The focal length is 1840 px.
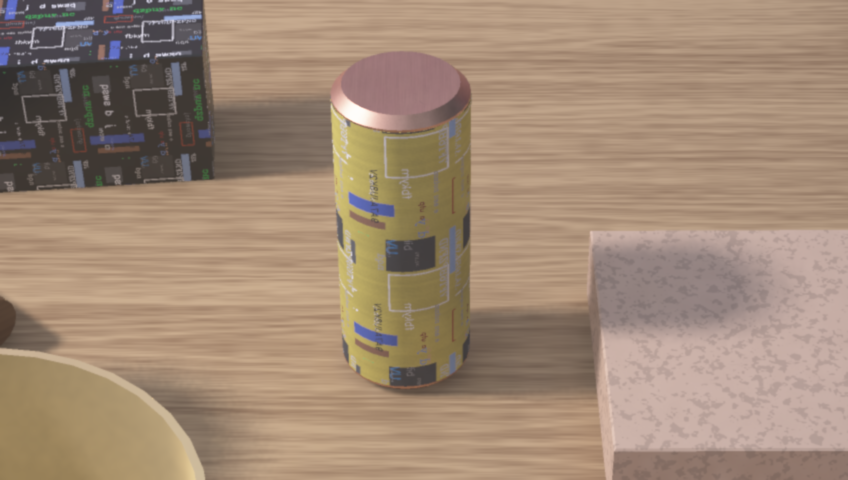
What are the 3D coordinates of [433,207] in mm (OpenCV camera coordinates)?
(4, -12, 697)

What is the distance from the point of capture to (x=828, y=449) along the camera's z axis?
67.5 centimetres

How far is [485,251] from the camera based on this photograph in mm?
828

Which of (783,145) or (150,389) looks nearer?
(150,389)

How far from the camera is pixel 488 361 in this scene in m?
0.768

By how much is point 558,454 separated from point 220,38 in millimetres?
358

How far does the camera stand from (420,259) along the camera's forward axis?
0.710 meters

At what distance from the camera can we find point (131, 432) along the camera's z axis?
62.4 centimetres

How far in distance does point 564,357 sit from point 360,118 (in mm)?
155

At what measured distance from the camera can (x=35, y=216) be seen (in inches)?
33.56

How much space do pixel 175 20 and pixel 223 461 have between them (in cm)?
23.5

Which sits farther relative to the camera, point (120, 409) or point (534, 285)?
point (534, 285)

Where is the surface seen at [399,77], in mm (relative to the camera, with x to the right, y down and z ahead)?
(-9, -61, 694)

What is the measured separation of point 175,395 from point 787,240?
264 mm

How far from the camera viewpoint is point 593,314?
0.767 metres

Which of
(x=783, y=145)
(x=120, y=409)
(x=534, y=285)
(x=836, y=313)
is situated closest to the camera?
(x=120, y=409)

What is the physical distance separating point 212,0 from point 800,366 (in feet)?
1.434

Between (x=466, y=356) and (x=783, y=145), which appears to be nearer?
(x=466, y=356)

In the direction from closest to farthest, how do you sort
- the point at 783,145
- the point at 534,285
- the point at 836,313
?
the point at 836,313 → the point at 534,285 → the point at 783,145

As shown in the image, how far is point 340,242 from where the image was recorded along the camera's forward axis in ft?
2.378

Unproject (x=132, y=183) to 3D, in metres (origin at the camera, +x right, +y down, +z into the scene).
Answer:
(-0.138, -0.027, 0.871)

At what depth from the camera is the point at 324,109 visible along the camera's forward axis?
0.923 metres

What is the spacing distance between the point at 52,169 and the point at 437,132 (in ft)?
0.843
